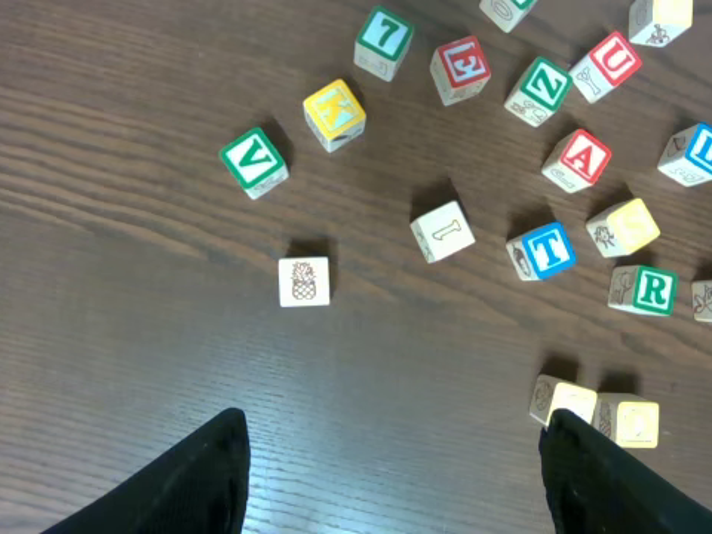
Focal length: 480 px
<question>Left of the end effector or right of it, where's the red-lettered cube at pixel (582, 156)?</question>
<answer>Right, as far as I can tell.</answer>
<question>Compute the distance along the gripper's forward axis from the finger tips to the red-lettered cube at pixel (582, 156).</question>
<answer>The red-lettered cube at pixel (582, 156): 25 centimeters.</answer>
